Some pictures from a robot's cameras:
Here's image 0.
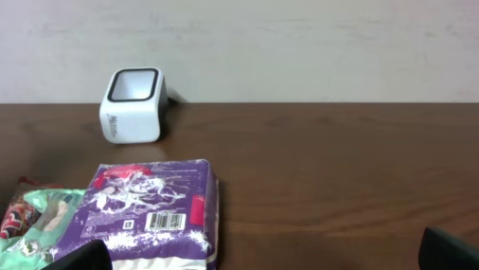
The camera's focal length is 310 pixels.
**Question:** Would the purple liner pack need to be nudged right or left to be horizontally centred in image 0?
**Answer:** right

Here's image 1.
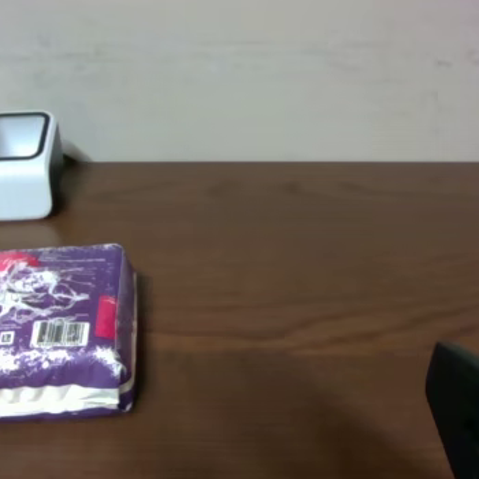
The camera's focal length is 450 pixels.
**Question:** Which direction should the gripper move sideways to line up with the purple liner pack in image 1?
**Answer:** left

